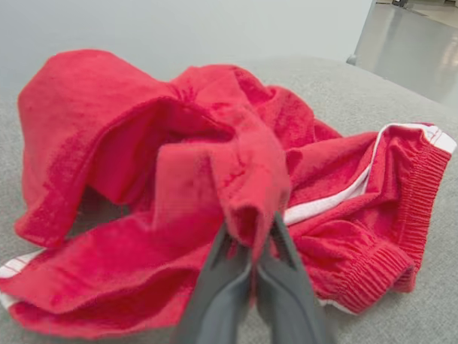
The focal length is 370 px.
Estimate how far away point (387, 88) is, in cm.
51.2
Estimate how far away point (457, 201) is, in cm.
30.3
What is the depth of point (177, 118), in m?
0.149
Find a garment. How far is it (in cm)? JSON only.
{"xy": [202, 149], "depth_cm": 12.5}
